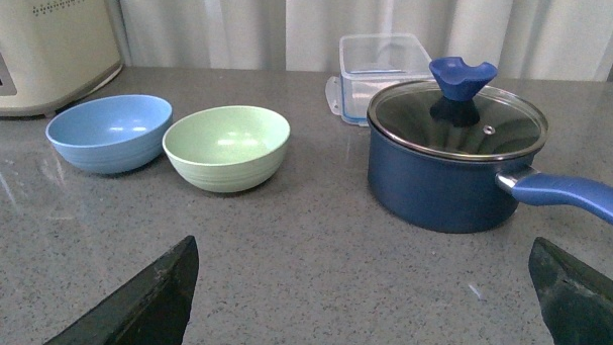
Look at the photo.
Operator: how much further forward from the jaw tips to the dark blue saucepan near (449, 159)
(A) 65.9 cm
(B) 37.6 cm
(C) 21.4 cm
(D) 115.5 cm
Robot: (C) 21.4 cm
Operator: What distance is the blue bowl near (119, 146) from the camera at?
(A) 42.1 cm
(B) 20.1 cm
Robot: (A) 42.1 cm
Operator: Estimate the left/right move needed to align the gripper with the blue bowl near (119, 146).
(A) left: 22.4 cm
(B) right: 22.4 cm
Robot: (A) left: 22.4 cm
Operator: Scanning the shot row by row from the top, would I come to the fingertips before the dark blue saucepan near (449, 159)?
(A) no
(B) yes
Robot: (A) no
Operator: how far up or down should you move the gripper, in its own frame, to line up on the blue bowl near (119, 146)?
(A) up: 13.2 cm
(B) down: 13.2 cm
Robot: (B) down: 13.2 cm
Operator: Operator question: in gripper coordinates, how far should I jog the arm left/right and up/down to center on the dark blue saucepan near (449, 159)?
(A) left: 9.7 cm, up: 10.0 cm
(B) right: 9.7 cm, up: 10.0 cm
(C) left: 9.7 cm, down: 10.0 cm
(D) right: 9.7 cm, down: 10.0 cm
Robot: (D) right: 9.7 cm, down: 10.0 cm
